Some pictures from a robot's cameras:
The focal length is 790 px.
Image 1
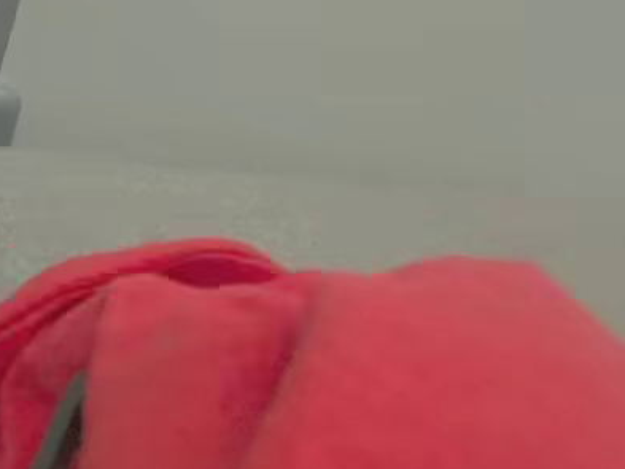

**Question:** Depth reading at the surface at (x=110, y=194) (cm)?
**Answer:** 27.9 cm

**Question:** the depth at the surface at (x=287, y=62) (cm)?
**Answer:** 76.3 cm

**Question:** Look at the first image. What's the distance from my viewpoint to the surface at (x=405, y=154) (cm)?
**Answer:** 99.0 cm

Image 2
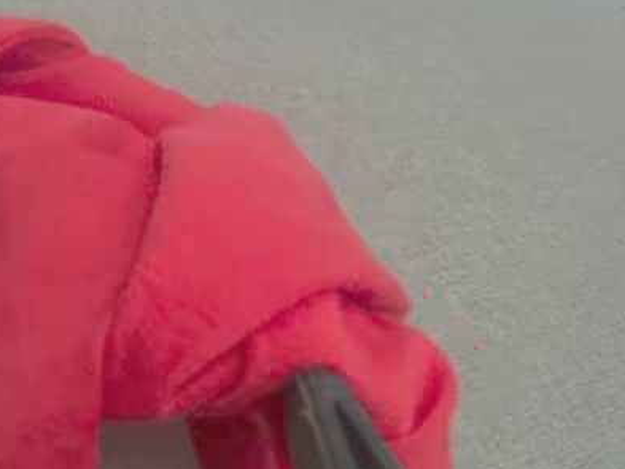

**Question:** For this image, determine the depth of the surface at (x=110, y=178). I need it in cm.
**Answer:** 13.4 cm

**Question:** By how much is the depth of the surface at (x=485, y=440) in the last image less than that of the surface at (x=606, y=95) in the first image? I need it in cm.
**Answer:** 83.8 cm

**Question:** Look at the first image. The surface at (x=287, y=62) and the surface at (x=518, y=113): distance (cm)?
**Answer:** 38.2 cm

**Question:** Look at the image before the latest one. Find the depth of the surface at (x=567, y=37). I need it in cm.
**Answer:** 96.1 cm

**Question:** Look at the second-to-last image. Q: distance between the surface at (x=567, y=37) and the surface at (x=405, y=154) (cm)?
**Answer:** 21.0 cm

